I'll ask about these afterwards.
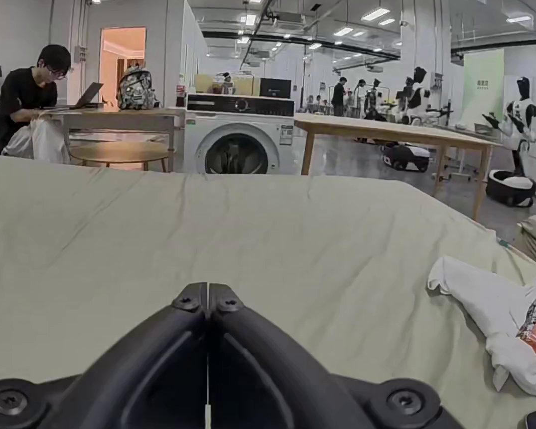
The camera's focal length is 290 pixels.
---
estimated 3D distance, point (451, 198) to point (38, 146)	4.0 meters
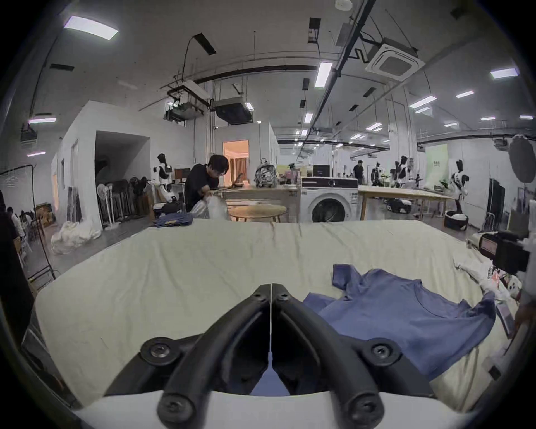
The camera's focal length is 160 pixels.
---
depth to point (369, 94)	5.4 meters
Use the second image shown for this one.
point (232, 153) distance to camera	7.0 meters
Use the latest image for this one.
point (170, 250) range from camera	0.6 meters
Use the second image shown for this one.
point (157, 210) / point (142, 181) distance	1.2 meters
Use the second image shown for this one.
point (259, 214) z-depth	1.8 meters
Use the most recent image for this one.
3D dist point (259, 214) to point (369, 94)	8.8 meters
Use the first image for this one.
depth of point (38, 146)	1.3 meters
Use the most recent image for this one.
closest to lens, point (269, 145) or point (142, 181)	Point (142, 181)
